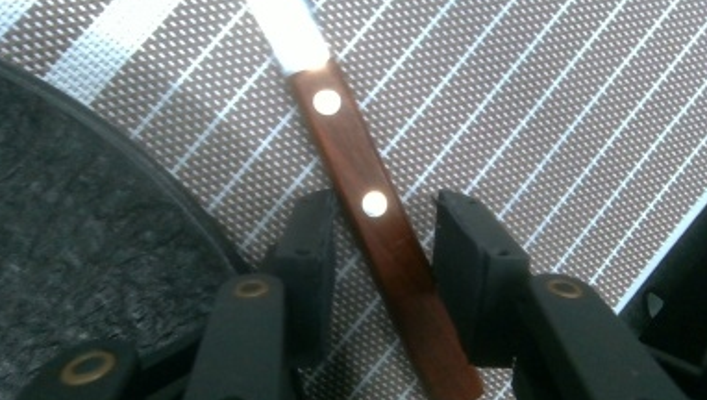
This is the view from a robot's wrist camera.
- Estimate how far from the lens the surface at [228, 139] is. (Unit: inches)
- In this image, the depth of the surface at [228, 139] is roughly 4.0in.
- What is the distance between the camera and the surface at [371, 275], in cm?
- Relative to the camera, the surface at [371, 275] sits at a depth of 11.3cm.
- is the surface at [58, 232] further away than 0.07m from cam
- yes
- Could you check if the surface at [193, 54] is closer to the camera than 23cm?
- yes
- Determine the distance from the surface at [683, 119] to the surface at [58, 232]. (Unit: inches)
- Going straight from the surface at [683, 119] to the surface at [58, 232] covers 6.8in.
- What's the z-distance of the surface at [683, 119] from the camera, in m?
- The depth of the surface at [683, 119] is 0.124m.
